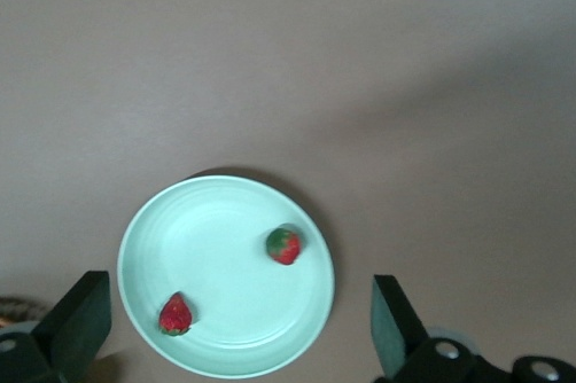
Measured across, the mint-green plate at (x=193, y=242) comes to 7.8 inches.
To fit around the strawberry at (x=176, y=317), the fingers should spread 1.2 inches.
